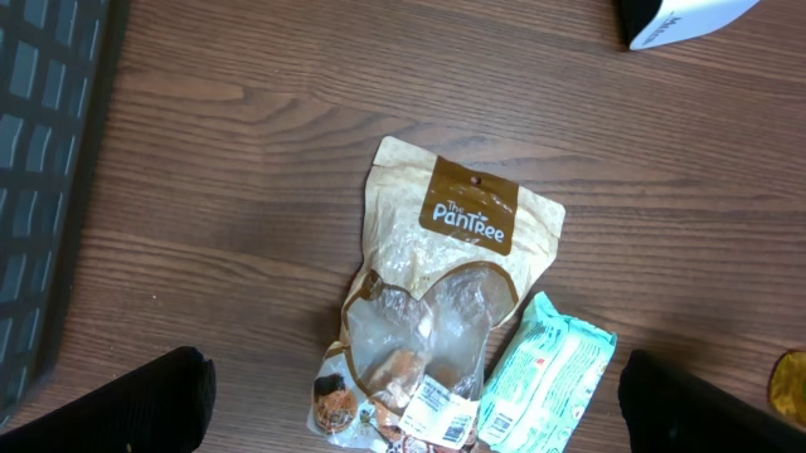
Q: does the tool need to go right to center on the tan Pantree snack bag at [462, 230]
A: yes
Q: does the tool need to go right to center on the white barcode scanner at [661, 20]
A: yes
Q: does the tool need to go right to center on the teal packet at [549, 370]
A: yes
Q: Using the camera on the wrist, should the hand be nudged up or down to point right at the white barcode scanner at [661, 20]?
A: up
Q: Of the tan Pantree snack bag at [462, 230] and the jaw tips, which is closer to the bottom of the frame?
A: the jaw tips
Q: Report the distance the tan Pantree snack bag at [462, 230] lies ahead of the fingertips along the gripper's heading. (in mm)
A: 185 millimetres
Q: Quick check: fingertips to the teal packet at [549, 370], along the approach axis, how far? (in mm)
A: 154 millimetres
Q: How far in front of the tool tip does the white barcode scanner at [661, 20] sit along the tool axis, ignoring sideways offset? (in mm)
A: 252 millimetres
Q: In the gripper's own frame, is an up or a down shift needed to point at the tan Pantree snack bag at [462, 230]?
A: down
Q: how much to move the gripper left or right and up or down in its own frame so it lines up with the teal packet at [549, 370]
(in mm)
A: 108 millimetres right, 156 millimetres down
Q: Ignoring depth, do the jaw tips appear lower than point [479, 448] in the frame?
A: no
